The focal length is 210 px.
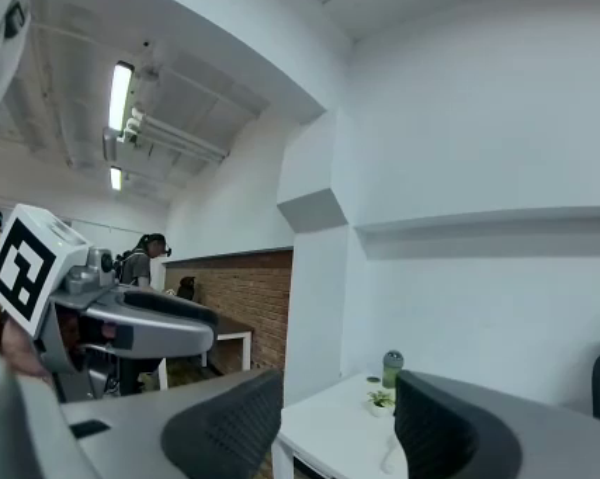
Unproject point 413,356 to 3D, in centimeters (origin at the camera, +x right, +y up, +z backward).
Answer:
(50.1, -52.6, -77.4)

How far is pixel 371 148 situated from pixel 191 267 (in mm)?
3267

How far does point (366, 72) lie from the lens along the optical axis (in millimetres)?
1227

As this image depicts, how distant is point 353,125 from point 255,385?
1.300m

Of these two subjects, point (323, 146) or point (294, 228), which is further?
point (294, 228)

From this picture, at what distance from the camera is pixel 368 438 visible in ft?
1.279

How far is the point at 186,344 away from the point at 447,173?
957 mm

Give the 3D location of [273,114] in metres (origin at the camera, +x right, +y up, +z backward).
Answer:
(-0.314, 1.314, -2.151)

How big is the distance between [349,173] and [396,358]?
89.0 cm

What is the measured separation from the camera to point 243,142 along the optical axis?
2507 mm

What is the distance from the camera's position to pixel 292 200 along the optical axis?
3.678 ft

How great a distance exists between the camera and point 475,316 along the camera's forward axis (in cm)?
63.2

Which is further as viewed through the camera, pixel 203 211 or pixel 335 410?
pixel 203 211

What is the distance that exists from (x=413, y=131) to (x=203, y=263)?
116.00 inches

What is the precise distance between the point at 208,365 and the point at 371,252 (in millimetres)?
2452

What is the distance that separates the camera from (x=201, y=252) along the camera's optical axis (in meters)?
2.704

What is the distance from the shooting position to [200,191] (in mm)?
3378

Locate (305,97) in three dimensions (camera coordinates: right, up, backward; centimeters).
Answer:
(0.4, 76.3, -106.4)

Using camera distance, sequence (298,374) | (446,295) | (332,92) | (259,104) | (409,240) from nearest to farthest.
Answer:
(446,295)
(409,240)
(298,374)
(332,92)
(259,104)

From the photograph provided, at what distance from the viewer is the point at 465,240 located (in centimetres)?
73.4

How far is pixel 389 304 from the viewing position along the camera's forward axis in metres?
0.927

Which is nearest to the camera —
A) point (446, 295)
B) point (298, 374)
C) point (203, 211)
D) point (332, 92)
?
point (446, 295)

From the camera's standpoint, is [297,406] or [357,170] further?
[357,170]
